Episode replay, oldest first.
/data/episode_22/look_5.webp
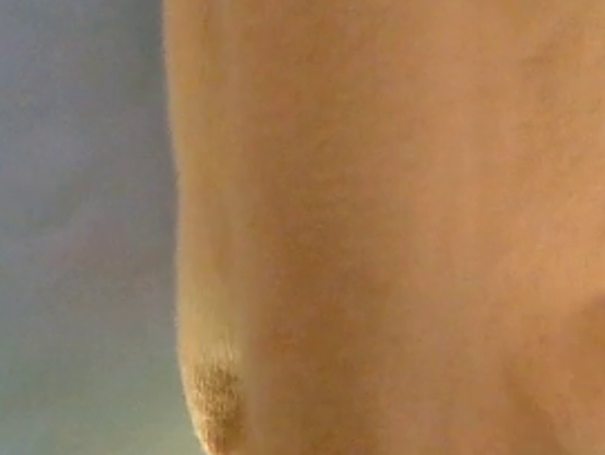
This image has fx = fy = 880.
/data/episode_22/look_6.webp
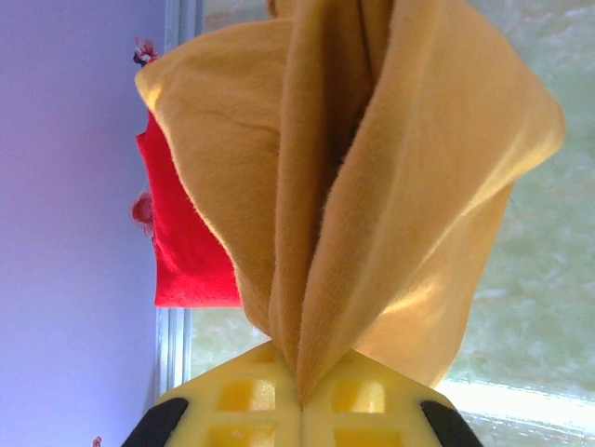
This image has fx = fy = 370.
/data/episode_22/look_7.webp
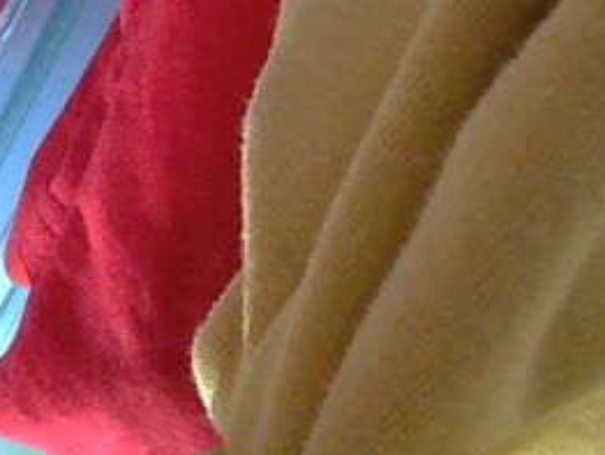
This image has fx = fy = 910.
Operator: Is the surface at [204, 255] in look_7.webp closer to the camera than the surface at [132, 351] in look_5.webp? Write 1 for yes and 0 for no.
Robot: 0
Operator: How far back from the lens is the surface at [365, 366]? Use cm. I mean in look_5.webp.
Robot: roughly 7.6 centimetres
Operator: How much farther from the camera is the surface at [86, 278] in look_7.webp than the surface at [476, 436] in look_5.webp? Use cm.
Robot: 10.8 centimetres
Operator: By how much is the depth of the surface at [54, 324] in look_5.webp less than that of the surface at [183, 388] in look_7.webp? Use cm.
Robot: 10.7 centimetres
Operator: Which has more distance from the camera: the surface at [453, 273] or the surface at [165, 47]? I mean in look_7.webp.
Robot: the surface at [165, 47]
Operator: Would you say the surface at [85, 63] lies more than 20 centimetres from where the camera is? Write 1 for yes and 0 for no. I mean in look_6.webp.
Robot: 1
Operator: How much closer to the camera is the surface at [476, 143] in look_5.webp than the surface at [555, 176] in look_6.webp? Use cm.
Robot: 23.2 centimetres
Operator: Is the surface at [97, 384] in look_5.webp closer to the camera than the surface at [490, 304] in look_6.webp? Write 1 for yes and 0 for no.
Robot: 1
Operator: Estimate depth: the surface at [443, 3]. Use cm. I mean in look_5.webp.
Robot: roughly 7.5 centimetres
